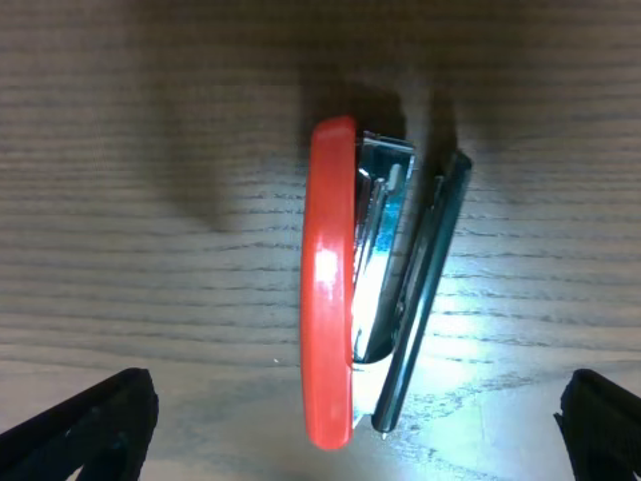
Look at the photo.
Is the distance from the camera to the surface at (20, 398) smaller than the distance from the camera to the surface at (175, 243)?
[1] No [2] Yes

[1] No

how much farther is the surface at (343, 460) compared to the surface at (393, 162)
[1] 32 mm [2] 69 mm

[2] 69 mm

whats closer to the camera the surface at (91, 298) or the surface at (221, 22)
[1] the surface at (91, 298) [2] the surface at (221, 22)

[2] the surface at (221, 22)

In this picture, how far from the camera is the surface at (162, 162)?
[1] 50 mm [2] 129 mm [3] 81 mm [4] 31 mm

[2] 129 mm

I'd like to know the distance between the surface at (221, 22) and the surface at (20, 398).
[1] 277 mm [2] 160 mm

[2] 160 mm

